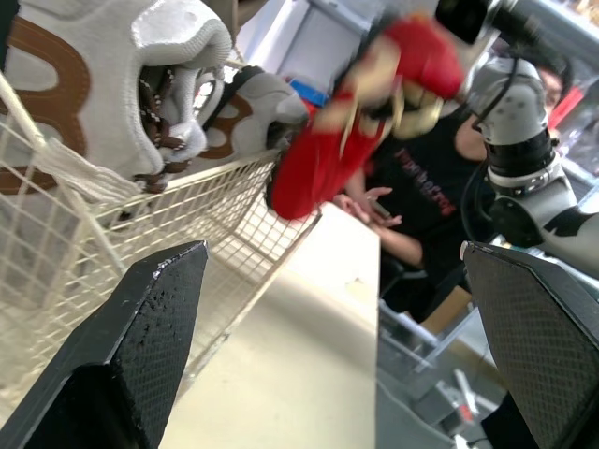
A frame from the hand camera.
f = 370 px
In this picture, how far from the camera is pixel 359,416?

13.1in.

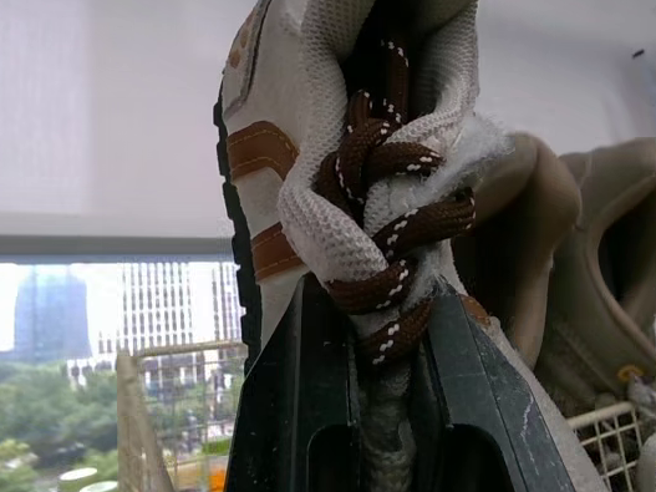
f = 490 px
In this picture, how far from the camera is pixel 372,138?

2.9in.

